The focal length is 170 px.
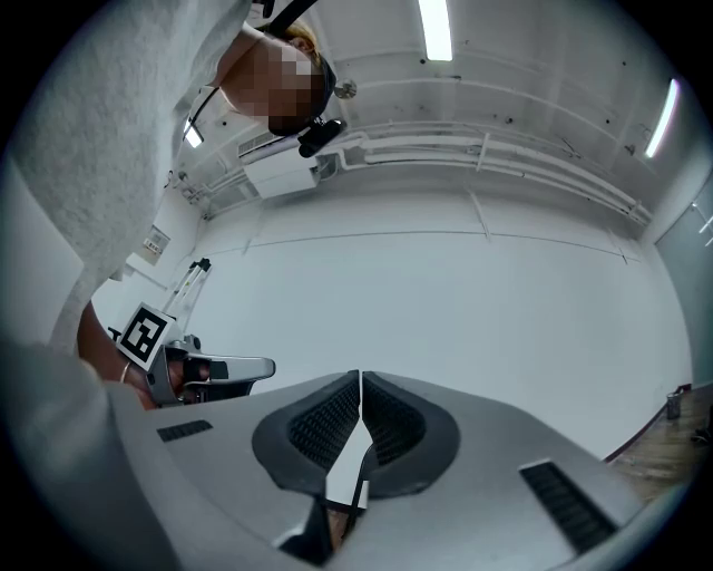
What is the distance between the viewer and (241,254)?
1734 millimetres

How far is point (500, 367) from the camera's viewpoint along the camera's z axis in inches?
30.64

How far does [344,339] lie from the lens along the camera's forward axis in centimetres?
107.7

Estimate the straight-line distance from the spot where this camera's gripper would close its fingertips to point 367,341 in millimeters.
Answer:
980

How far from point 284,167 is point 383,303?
5.897 feet

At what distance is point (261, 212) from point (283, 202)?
1.207 ft

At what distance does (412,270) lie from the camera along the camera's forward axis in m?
1.200

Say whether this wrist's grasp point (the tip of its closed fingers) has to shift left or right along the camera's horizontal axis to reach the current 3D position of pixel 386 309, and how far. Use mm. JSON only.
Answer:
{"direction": "right", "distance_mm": 190}

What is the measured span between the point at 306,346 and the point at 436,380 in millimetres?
856

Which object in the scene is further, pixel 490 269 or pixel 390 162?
pixel 390 162

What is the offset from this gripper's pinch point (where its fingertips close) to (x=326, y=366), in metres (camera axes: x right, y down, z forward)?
(-0.199, 0.450, 0.912)

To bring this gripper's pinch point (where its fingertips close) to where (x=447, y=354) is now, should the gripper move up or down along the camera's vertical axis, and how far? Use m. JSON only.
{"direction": "down", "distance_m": 0.339}

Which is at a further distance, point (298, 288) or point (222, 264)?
point (222, 264)

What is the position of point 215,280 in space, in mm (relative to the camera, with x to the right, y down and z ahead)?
(-1712, -97, 1650)

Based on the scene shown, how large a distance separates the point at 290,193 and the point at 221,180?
116.1cm

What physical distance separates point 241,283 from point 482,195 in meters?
2.734

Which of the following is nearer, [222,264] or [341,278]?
[341,278]

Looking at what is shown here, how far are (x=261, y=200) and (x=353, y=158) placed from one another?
1627 mm

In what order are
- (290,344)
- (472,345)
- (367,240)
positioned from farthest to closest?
1. (367,240)
2. (290,344)
3. (472,345)

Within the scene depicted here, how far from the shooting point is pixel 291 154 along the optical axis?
1.409 metres

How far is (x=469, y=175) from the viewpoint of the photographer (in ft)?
5.348

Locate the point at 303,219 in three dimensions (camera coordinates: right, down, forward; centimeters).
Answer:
(-62.0, -78.0, 175.7)

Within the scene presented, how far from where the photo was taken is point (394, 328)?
104.2 centimetres

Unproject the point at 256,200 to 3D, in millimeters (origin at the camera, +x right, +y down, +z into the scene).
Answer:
(-1584, -1373, 2199)

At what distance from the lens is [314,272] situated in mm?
1373

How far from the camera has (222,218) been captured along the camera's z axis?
2387 mm

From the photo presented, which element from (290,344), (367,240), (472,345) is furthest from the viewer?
(367,240)
